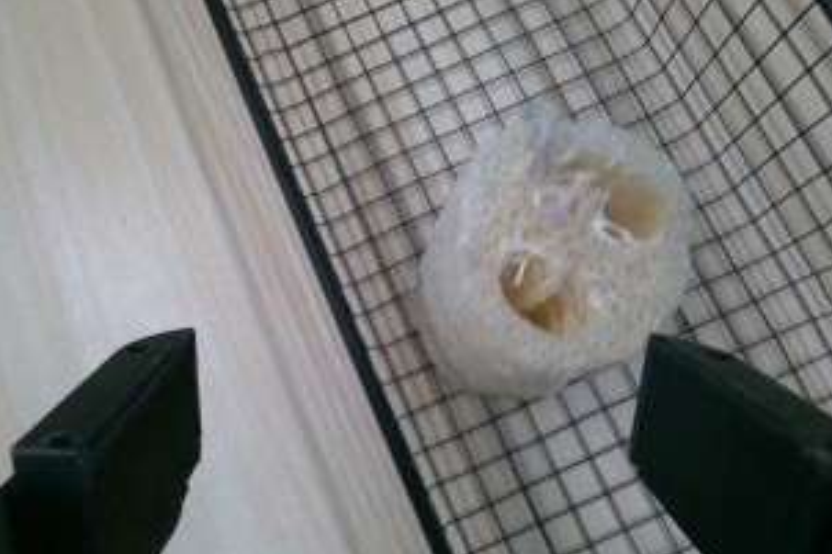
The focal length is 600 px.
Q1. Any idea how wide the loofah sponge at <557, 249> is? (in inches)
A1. The breadth of the loofah sponge at <557, 249> is about 2.3 in.

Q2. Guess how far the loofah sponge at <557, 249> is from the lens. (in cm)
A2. Measured from the camera, the loofah sponge at <557, 249> is 14.1 cm away.

